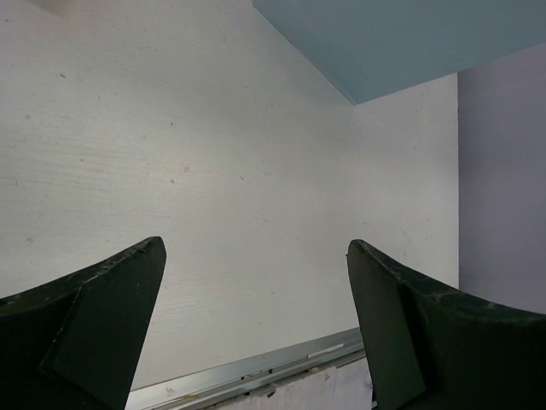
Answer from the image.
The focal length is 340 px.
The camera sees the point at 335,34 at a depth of 38.4 cm.
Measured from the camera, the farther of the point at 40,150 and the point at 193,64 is the point at 193,64.
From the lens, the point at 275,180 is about 40.4 cm away.
